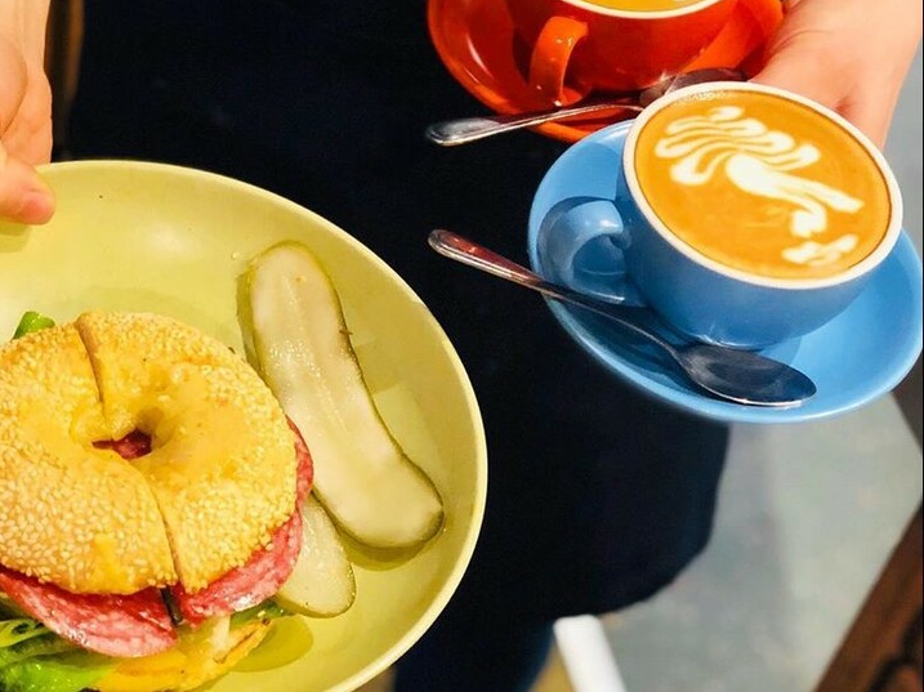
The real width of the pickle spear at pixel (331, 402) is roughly 2.4cm.
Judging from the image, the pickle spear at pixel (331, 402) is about 10.0cm long.
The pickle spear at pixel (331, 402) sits 52.2cm from the camera.
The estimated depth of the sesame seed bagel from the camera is 46.1cm.
